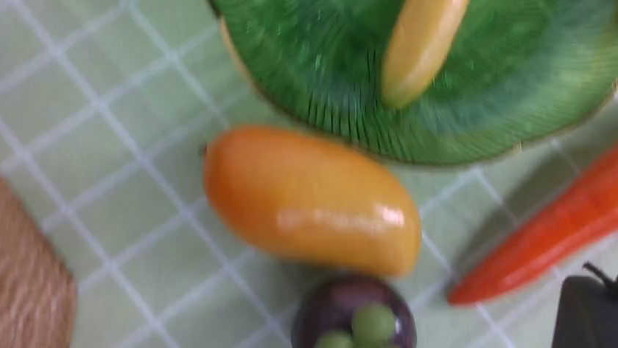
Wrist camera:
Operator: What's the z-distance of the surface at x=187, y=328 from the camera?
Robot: 0.359 metres
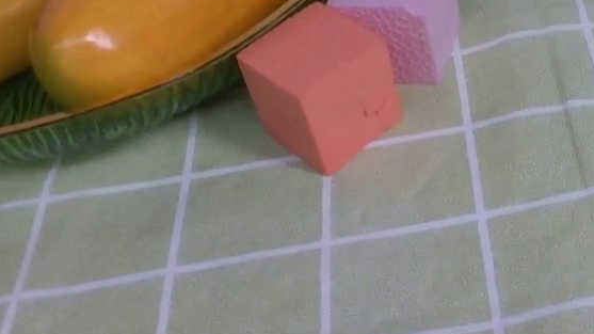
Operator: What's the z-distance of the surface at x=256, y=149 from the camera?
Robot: 0.334 metres
